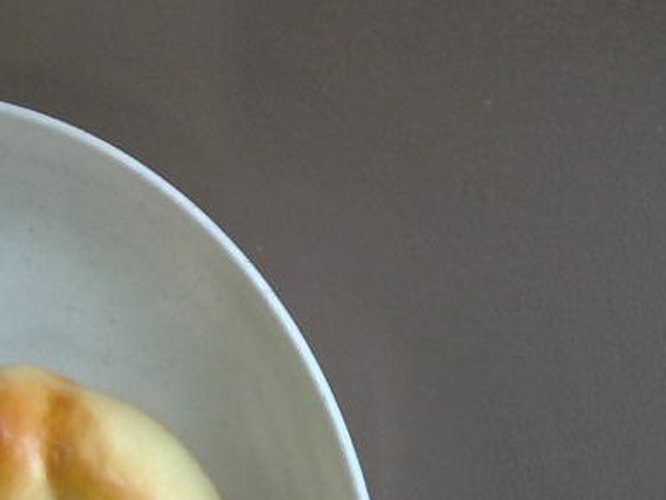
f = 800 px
point (139, 170) camera depth:
6 inches
depth of point (602, 191):
6 inches
nearest pick (point (38, 70), point (644, 362)):
point (644, 362)
depth reading for point (410, 135):
7 inches
range to point (163, 381):
7 inches
depth at point (23, 381):
6 inches
distance point (644, 362) to point (139, 170):
4 inches
